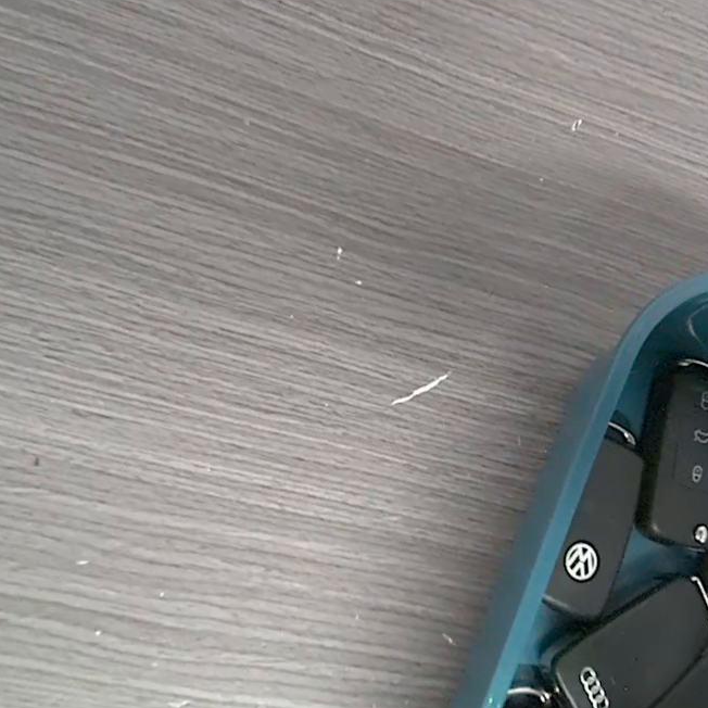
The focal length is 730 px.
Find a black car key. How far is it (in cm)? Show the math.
Pixel: (694, 402)
Endpoints: (676, 545), (698, 364)
Size in pixels = √((698 − 676)² + (545 − 364)²) = 182 px
Physical size ≈ 6.5 cm
Depth = focal length × physical size / size in pixels = 730 × 6.5 / 182 = 26.1 cm
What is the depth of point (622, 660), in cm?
25.8
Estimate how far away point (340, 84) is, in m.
0.280
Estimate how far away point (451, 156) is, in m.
0.289
